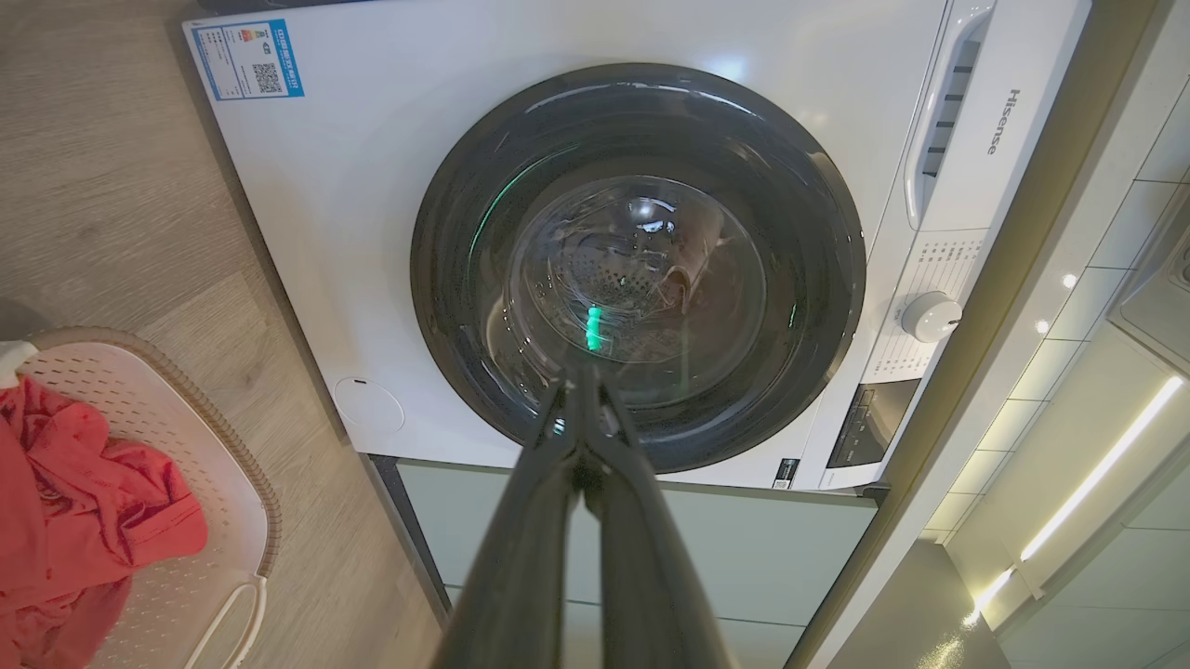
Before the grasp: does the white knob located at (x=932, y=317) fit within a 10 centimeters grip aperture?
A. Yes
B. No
A
